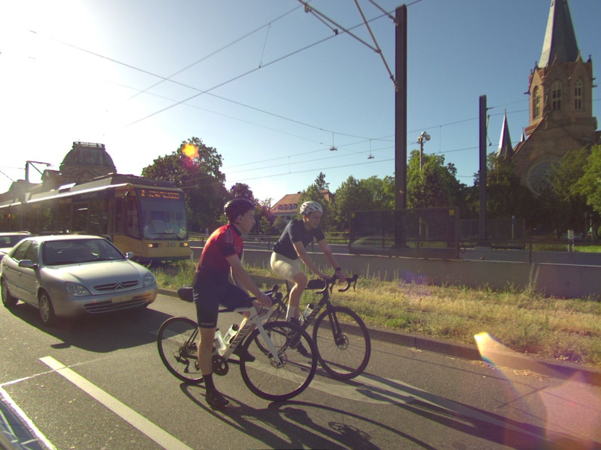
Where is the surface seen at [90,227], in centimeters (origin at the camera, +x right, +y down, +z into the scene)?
(-818, 9, 1447)

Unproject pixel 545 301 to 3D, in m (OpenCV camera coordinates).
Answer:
(4.56, 1.38, 7.05)

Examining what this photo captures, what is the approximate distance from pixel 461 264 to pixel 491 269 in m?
0.67

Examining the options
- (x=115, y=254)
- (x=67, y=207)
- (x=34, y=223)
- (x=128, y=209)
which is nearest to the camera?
(x=115, y=254)

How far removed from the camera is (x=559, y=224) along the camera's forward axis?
6063 cm

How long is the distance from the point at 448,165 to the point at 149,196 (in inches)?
2746

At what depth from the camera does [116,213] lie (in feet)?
43.5

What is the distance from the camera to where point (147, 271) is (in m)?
6.69

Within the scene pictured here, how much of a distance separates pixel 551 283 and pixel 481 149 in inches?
385

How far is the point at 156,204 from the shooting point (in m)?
14.0

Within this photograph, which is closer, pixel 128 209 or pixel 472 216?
pixel 128 209

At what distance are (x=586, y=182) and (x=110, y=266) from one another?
60.7 metres

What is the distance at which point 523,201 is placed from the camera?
197 feet

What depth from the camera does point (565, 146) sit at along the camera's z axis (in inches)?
2961

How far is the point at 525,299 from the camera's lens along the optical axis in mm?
7261

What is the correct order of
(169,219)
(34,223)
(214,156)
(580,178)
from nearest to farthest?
(169,219), (34,223), (580,178), (214,156)

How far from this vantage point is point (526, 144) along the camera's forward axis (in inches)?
3137

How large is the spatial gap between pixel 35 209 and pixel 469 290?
2036cm

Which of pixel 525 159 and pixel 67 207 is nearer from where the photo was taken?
pixel 67 207

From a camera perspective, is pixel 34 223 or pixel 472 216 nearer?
pixel 34 223

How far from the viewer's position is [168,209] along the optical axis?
47.1 ft

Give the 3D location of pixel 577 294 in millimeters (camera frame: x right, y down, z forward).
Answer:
(5425, 1328, 7431)

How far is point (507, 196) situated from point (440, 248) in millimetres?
59486
